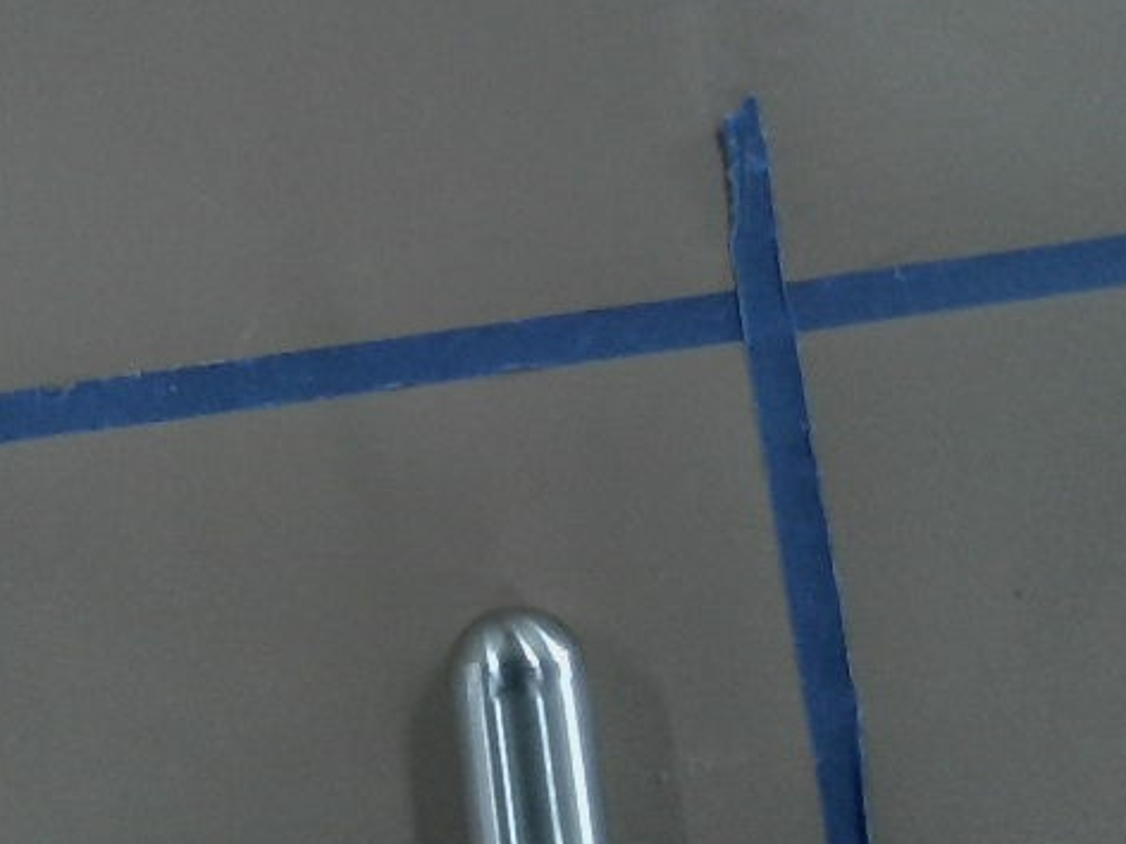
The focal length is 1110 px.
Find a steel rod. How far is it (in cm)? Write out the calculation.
Position in the image: (533, 783)
Opposite edges: (467, 790), (597, 775)
Size in pixels = √((597 − 467)² + (790 − 775)²) = 131 px
True size ≈ 2.4 cm
Depth = focal length × true size ÷ size in pixels = 1110 × 2.4 ÷ 131 = 20.3 cm
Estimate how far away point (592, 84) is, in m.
0.213
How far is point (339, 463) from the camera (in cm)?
20.8
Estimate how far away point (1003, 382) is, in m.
0.208
